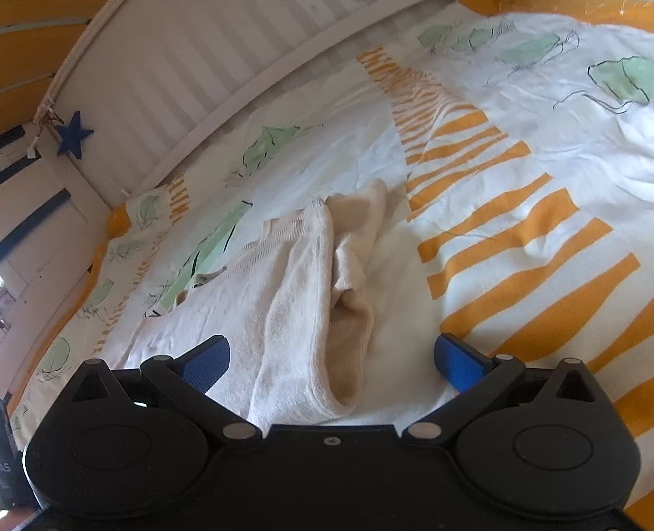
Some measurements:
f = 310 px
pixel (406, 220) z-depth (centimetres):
20.2
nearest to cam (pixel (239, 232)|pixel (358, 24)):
pixel (239, 232)
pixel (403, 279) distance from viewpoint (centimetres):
16.7
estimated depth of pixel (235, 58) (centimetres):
92.3
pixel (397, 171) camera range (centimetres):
27.2
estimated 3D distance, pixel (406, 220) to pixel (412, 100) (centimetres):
32.0
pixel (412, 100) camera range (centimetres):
42.1
